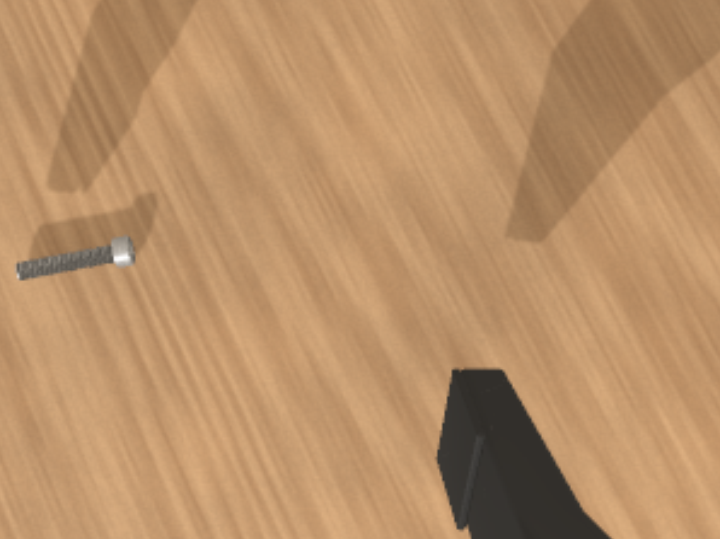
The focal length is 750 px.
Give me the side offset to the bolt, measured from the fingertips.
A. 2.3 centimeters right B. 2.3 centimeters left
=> B
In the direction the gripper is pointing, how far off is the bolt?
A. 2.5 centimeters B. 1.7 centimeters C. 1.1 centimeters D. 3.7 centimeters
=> D
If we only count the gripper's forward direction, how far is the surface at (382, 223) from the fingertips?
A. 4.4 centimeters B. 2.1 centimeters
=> A
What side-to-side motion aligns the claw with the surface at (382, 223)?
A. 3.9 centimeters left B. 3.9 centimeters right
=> B
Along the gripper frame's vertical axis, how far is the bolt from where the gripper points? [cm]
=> 0.8 centimeters up
